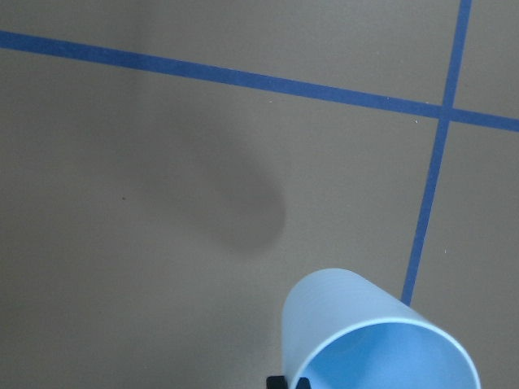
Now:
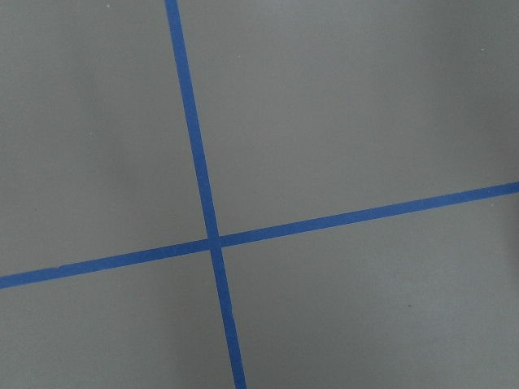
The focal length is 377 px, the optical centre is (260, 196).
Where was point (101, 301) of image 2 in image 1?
out of view
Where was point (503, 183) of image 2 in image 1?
[292, 79]
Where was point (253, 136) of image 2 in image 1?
out of view
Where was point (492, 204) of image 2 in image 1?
[270, 101]
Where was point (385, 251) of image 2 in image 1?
[105, 113]
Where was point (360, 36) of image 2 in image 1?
out of view
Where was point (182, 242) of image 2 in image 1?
out of view
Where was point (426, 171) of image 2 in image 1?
[191, 23]
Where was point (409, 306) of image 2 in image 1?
[123, 199]
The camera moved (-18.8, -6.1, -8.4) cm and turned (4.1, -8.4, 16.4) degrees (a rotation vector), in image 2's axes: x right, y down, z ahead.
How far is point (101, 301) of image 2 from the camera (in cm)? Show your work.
Match in image 1: out of view, so can't triangulate
Depth by eye ≈ 32.4 cm
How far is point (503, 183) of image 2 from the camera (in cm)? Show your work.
Match in image 1: (292, 79)
Lens distortion: small
With the camera's turn undone = (292, 79) rotated by (-4.1, 8.4, -16.4) degrees = (316, 94)
Disparity in x = 316 − 503 = -187 px
Pixels from centre = 316 − 260 = 56 px
Depth = (focal length × move right − pixels from centre × move ahead) / disparity = (377 × (-18.8) − 56 × (-8.4)) / (-187) = (-7087.6 − (-470.4)) / (-187) = -6617.2 / (-187) = 35.4 cm
